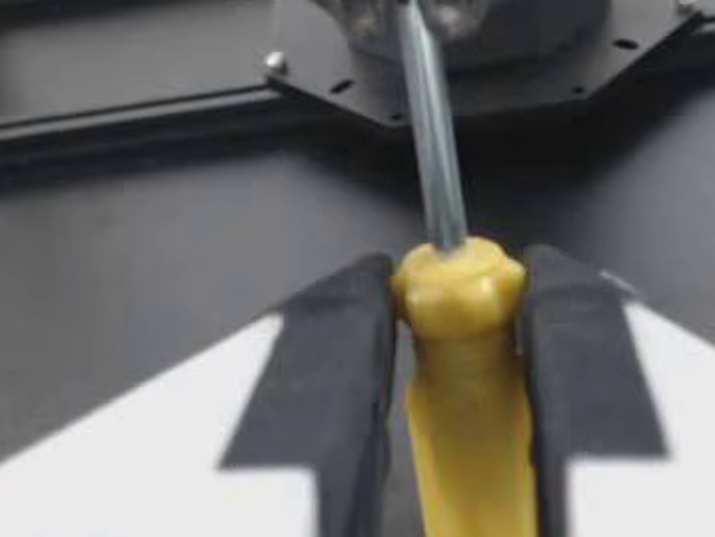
In camera coordinates, the surface at [684, 262] has a depth of 47.6 centimetres.
The surface at [584, 182] has a depth from the camera of 52.6 centimetres.
The 3D distance between the surface at [684, 262] and the surface at [258, 128] comes to 22.1 centimetres.
